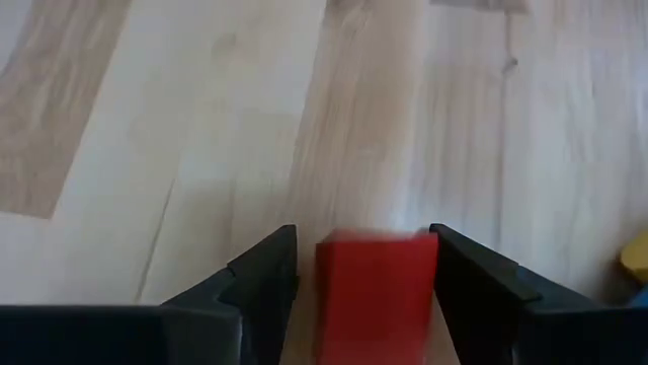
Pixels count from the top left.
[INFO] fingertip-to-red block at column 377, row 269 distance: 22 mm
